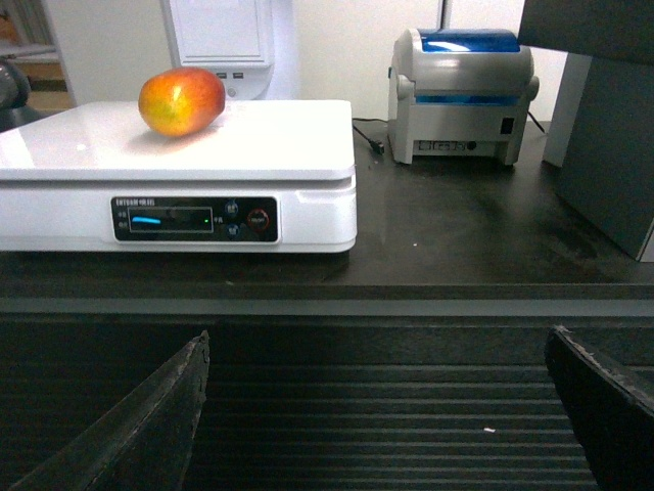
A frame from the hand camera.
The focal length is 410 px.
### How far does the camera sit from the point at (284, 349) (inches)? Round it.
14

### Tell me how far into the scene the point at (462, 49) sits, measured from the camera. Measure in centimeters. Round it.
53

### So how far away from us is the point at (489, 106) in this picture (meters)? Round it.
0.55

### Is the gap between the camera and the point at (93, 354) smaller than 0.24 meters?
no

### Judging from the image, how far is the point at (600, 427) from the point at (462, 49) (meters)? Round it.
0.55

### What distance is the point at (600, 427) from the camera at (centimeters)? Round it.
8

